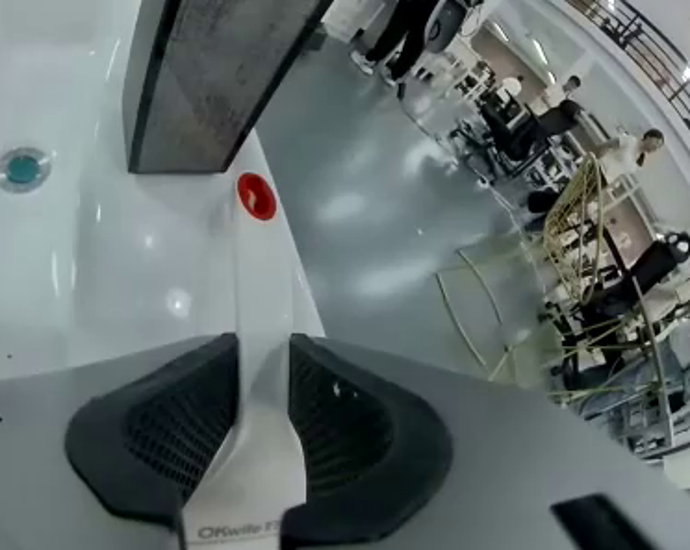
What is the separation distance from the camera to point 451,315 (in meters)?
1.216

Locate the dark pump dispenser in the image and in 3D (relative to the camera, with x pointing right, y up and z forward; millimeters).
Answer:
(216,28), at (-39, 81, 62)

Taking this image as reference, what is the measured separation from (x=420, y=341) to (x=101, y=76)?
110.1cm

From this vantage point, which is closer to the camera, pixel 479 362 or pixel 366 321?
pixel 366 321

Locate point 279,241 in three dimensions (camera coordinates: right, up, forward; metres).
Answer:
(-0.030, 0.015, 0.126)

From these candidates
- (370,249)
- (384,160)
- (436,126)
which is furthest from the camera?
(436,126)

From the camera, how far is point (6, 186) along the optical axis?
0.404 feet

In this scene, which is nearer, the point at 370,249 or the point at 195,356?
the point at 195,356

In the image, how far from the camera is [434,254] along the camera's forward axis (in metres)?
1.333

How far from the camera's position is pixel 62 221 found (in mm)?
158

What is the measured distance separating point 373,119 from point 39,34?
1739 millimetres

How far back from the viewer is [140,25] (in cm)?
6.8

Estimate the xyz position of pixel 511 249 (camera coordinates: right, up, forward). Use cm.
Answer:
(123.0, 14.2, 205.5)

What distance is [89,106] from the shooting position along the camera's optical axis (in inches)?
7.09

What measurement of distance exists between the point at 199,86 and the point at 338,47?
8.555ft

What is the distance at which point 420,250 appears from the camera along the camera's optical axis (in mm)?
1270

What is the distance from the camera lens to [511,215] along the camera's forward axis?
8.072 ft

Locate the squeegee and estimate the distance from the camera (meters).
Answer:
(255, 343), 0.111 meters

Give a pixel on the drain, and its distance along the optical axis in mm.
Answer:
(23, 169), 134 mm
